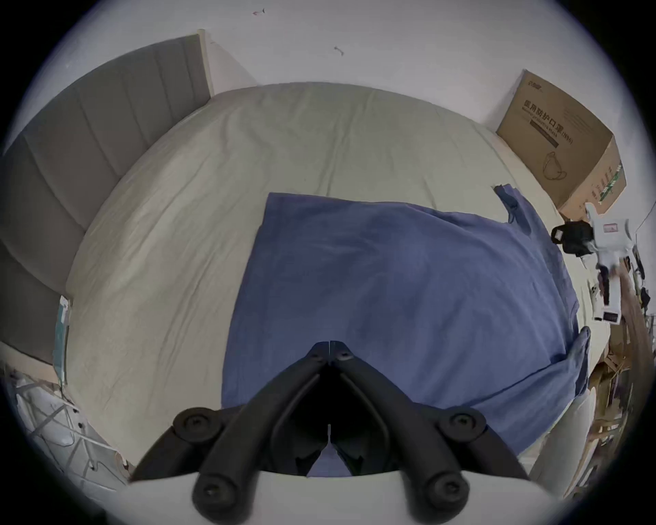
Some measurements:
The spot at [204, 164] has a depth from the camera of 267 mm.
The camera is separated from the spot at [422, 310] by 174 mm.
The straight-line distance between the spot at [422, 310] and the spot at [258, 283] is 162 mm.
The camera is separated from the spot at [214, 242] by 196 mm.
By my estimate, the spot at [258, 283] is 176 mm from the camera.
